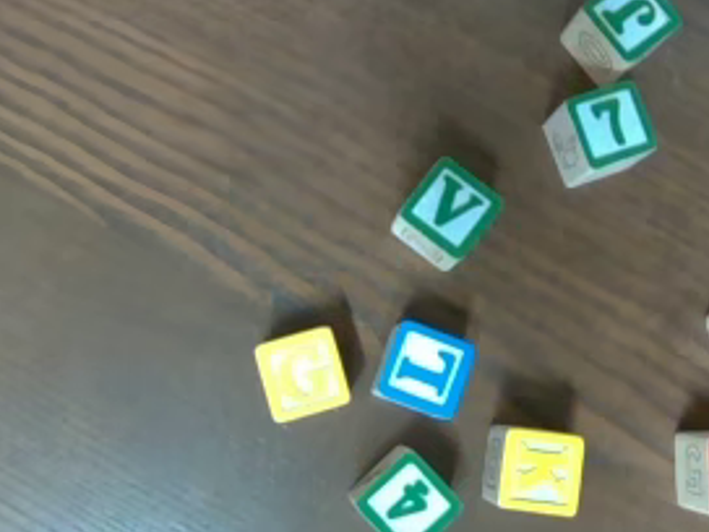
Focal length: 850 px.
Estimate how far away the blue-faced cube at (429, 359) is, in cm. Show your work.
Physical span ≈ 3.1 cm
Opposite edges: (411, 410), (439, 331)
Span in pixels = sqrt((439 - 411)^2 + (410 - 331)^2) = 84 px
Distance = focal length * physical span / span in pixels = 850 * 3.1 / 84 = 31.4 cm
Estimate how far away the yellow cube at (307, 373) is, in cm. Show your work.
Physical span ≈ 2.9 cm
Opposite edges: (265, 385), (340, 364)
Span in pixels = sqrt((340 - 265)^2 + (385 - 364)^2) = 78 px
Distance = focal length * physical span / span in pixels = 850 * 2.9 / 78 = 31.6 cm
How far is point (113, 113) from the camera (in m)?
0.355
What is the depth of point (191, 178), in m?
0.354
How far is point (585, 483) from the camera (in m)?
0.348
